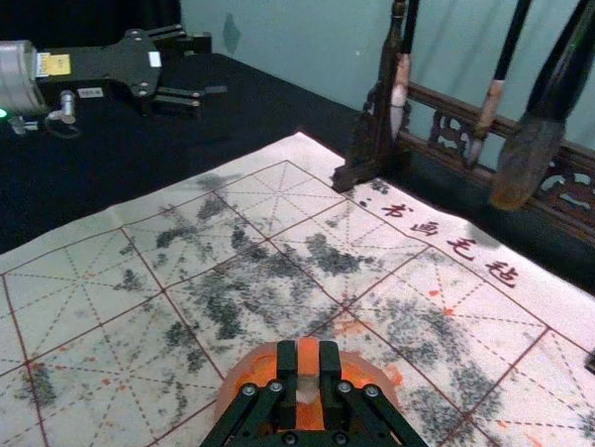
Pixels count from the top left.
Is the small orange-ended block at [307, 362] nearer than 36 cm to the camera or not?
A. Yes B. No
A.
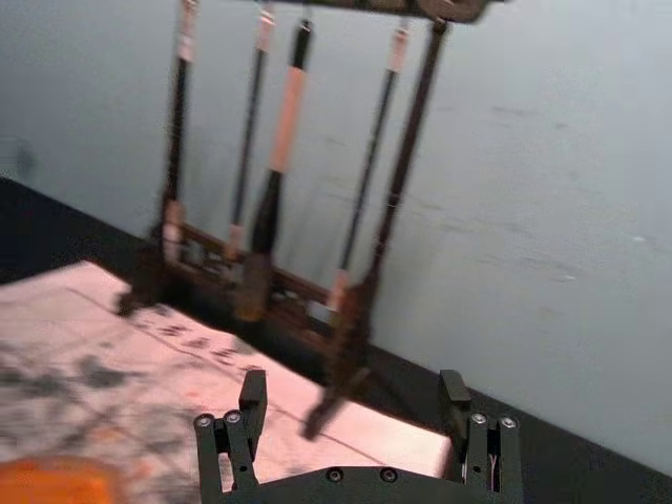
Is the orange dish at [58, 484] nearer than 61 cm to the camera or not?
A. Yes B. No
A.
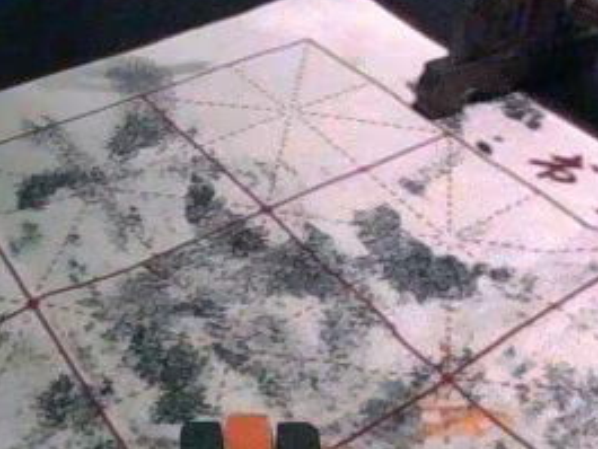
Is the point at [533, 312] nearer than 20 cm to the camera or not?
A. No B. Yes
A.
